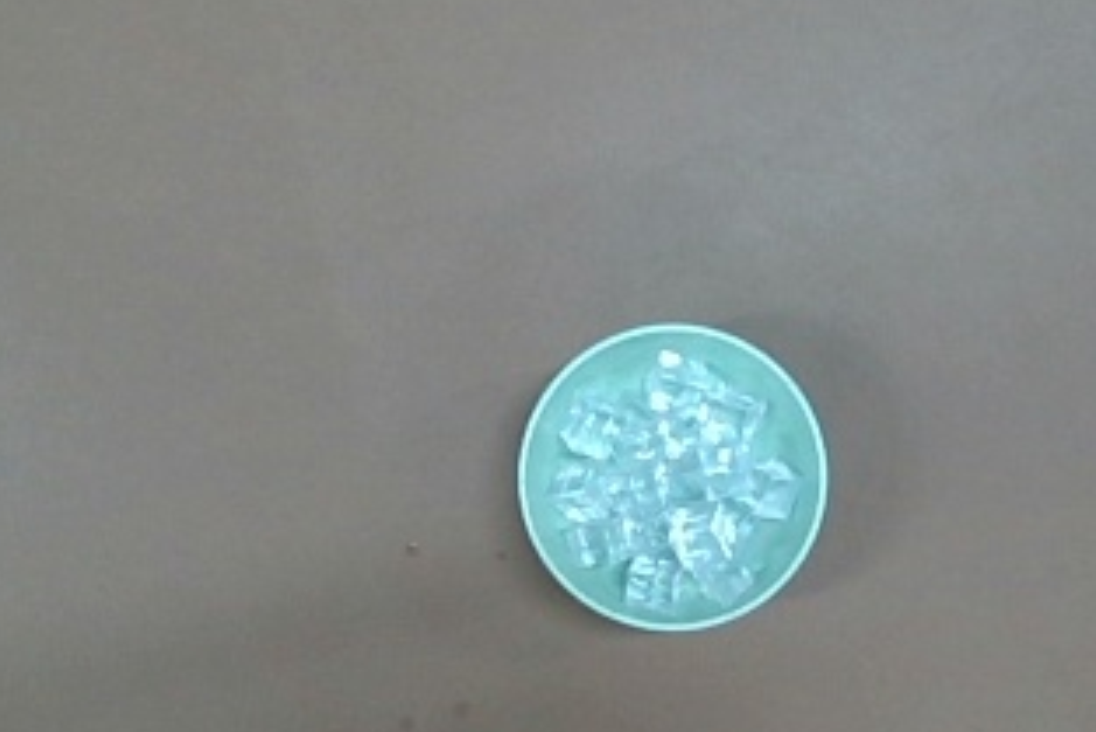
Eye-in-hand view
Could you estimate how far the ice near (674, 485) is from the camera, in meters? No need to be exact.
0.61 meters
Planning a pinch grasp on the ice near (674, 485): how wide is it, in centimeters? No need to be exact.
10 centimeters
